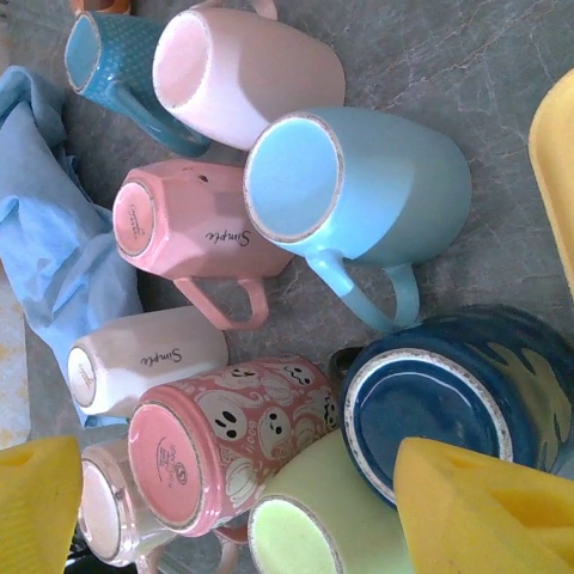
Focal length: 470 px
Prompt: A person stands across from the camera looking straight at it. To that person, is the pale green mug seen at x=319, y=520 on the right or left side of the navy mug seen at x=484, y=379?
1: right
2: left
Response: 1

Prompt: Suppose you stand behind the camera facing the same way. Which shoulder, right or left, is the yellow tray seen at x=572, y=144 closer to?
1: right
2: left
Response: 1

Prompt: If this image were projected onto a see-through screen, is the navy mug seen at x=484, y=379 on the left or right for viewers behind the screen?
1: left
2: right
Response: 1

